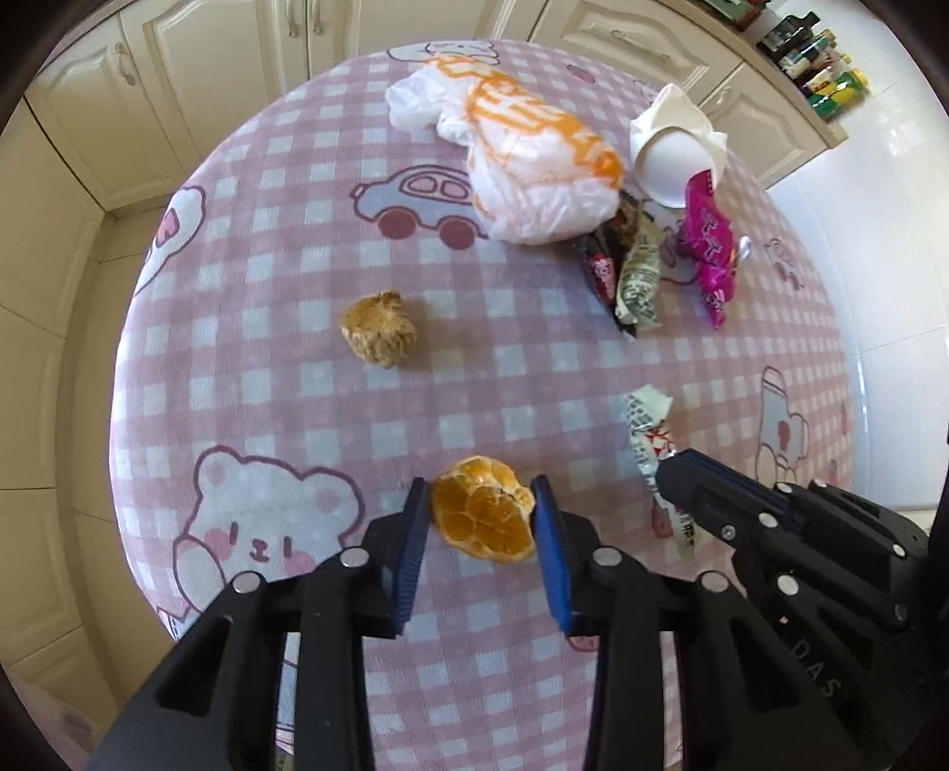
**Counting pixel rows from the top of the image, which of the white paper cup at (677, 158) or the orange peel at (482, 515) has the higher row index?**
the orange peel

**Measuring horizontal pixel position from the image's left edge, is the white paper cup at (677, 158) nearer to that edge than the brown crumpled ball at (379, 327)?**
no

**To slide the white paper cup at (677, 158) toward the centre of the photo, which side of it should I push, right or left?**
right

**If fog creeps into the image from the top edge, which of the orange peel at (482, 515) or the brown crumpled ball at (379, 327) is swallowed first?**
the brown crumpled ball

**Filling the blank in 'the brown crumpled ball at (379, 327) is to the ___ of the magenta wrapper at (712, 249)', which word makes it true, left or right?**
left

